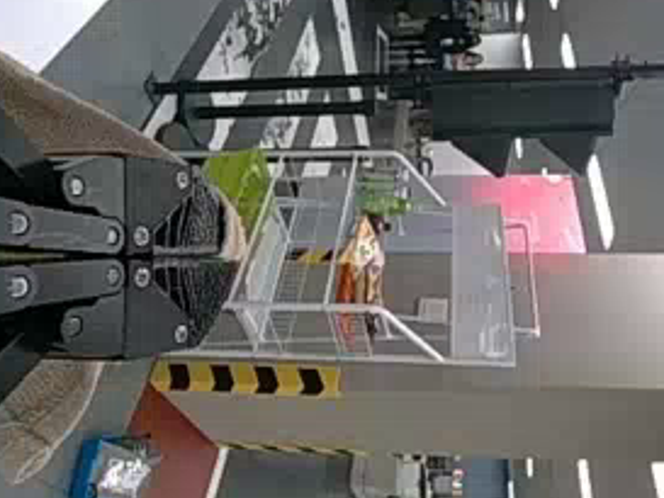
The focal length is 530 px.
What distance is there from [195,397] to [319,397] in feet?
1.84

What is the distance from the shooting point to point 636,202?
4030mm

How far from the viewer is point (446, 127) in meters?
2.10

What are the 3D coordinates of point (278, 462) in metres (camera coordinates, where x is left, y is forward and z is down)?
(0.370, 3.881, 1.544)

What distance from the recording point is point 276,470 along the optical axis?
3846 millimetres

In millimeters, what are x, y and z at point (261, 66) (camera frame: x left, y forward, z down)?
(433, 3472, -1163)

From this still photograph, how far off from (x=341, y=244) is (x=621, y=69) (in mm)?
1259

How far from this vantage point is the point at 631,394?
1.89m

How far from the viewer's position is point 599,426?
83.55 inches

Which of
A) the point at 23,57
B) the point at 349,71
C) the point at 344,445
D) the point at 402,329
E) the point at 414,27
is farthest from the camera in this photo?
the point at 414,27

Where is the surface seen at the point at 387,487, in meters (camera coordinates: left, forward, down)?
(-0.739, 6.793, 3.105)

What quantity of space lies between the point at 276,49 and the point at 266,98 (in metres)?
0.38

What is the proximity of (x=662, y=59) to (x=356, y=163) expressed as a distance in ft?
9.68

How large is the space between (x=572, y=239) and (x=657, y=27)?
227.4cm

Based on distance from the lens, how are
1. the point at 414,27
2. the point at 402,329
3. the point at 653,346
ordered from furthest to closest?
the point at 414,27
the point at 653,346
the point at 402,329

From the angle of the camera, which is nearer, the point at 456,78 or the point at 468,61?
the point at 456,78

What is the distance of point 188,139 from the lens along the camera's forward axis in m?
2.58

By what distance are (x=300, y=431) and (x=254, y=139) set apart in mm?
1803

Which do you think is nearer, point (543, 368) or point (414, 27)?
point (543, 368)

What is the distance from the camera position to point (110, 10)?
2.10m

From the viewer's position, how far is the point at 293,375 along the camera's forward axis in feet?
7.25

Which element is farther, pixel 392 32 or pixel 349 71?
pixel 392 32

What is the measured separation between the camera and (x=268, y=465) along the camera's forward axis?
3.71 m
